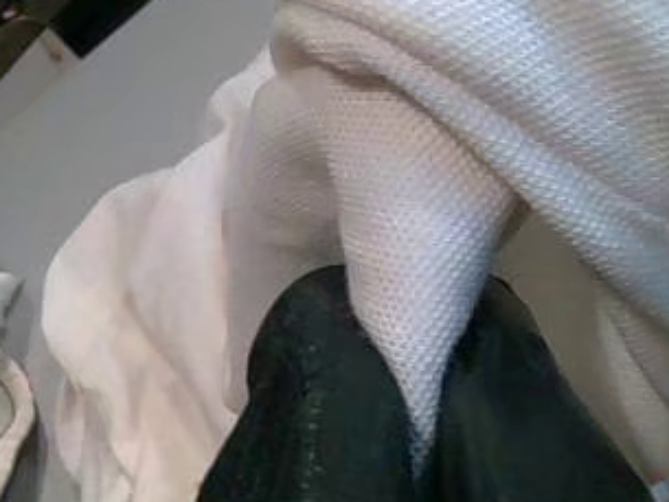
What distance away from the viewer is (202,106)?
538 millimetres

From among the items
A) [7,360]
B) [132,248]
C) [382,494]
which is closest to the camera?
[382,494]

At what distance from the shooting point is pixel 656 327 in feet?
0.276

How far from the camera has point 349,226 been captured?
0.077 m

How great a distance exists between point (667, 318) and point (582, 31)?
2.9 cm

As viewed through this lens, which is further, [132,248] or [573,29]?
[132,248]

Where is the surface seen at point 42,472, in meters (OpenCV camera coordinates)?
(-0.127, 0.097, 0.384)

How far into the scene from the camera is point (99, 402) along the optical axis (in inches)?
12.81

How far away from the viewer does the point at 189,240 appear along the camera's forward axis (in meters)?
0.315

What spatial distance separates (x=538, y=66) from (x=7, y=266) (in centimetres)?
51.7

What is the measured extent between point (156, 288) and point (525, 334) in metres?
0.261

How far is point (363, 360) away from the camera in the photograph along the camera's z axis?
68mm

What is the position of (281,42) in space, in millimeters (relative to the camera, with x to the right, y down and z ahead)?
(-5, -19, 83)

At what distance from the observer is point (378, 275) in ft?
0.239

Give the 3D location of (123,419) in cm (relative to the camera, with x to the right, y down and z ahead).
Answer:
(-7.5, 6.1, 31.6)

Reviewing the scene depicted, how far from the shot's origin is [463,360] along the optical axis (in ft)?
0.231

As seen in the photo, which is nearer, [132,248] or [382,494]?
[382,494]

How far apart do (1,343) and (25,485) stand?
0.381 ft

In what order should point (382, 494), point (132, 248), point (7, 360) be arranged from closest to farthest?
point (382, 494) < point (132, 248) < point (7, 360)

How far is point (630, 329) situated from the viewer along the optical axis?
0.281ft

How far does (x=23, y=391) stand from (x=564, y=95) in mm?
399
